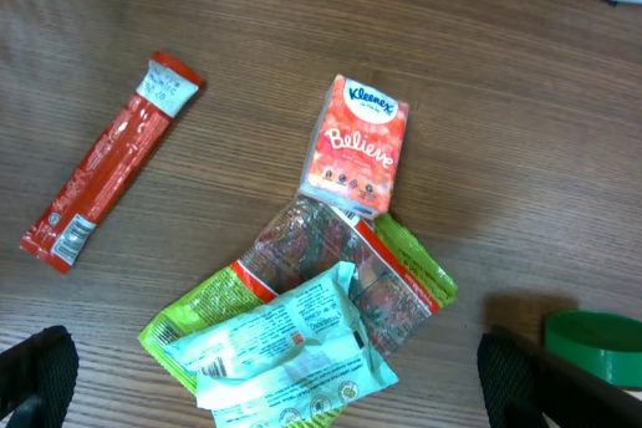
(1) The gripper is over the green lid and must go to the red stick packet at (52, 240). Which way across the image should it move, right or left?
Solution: left
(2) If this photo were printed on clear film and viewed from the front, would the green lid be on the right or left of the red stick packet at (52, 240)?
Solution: right
